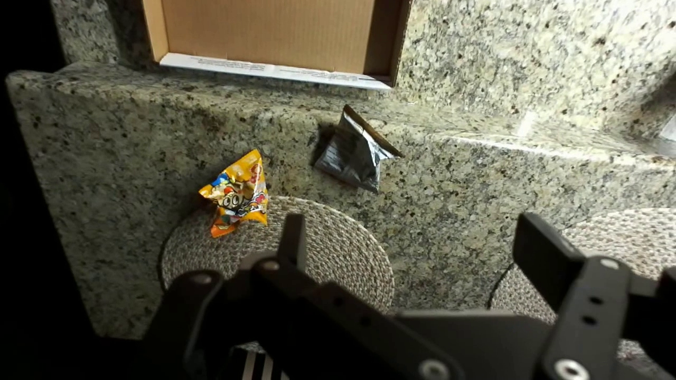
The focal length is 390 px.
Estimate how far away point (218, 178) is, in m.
0.491
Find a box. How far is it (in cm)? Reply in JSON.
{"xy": [320, 41], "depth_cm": 53.4}
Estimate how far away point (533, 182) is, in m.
0.532
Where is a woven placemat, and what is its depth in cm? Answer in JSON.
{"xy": [348, 260], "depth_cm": 61.3}
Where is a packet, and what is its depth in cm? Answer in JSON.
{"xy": [238, 191], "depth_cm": 50.4}
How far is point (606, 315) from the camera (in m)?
0.088
